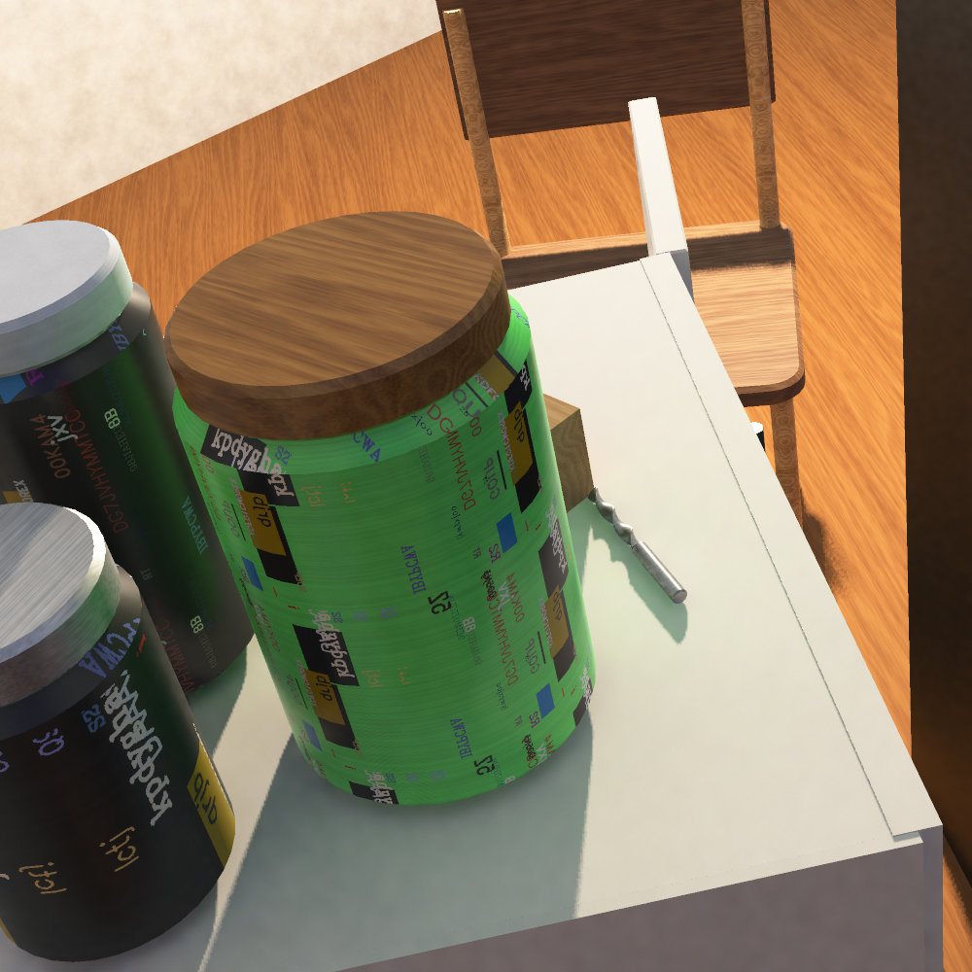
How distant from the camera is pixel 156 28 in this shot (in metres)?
3.710

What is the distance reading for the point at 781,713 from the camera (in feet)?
1.331

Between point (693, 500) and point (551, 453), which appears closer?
point (551, 453)

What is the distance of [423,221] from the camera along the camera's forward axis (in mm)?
372

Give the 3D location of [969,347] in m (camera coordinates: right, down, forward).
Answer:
(0.419, -0.120, 1.291)

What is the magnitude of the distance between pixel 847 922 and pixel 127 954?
0.604 feet

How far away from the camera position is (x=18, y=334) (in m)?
0.374

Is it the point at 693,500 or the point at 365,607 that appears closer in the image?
the point at 365,607

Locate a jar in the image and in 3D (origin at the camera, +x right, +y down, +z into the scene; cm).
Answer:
(388,501), at (-2.2, 0.3, 33.5)

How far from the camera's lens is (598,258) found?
2.078m

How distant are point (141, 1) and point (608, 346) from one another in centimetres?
341.2

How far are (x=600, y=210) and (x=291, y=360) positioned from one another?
2922mm

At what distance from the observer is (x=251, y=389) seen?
0.325 m

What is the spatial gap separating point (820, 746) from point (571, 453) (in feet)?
0.439

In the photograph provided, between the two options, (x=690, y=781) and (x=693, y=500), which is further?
(x=693, y=500)

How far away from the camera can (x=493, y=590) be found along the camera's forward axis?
14.23 inches

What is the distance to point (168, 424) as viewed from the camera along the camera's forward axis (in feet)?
1.354

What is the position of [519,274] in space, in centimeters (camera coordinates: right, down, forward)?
(4.7, -29.6, 208.3)
